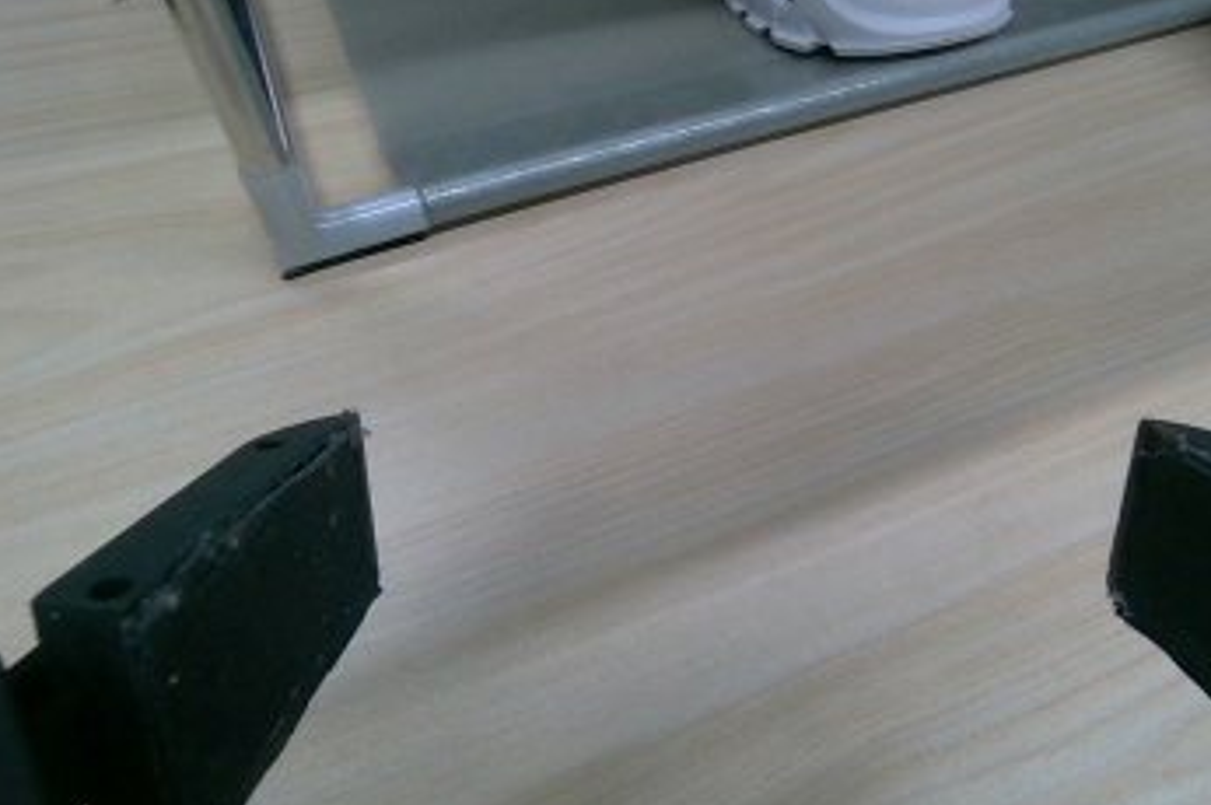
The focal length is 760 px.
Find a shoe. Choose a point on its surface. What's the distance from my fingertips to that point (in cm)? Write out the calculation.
Where the fingertips would meet: pixel (737, 453), depth ≈ 11.4 cm
Shoe: pixel (866, 19), depth ≈ 21.8 cm
Ahead = object depth - fingertip depth = 21.8 - 11.4 = 10.4 cm
Right of the fingertips ≈ 4.6 cm
Down from the fingertips ≈ -11.8 cm
Distance = √(ahead² + right² + down²) = √(10.4² + 4.6² + (-11.8)²) = 16.4 cm
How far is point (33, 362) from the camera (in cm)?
16.7
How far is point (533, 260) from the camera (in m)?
0.19
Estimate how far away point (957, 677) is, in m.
0.14
